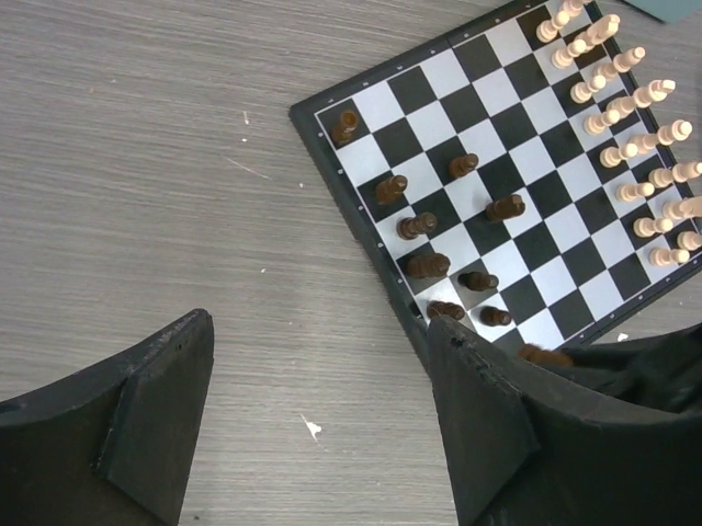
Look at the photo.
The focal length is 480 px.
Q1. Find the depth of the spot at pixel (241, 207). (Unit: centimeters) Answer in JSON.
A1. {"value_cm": 36.0}

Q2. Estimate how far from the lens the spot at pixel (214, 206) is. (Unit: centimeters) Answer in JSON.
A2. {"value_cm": 35.5}

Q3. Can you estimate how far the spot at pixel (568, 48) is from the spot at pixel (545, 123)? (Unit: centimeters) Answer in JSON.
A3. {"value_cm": 5.9}

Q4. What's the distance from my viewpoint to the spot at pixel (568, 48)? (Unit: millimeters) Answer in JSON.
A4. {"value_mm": 388}

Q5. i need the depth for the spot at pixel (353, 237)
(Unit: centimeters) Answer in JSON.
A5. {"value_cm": 37.5}

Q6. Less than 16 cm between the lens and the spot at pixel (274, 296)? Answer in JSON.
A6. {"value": false}

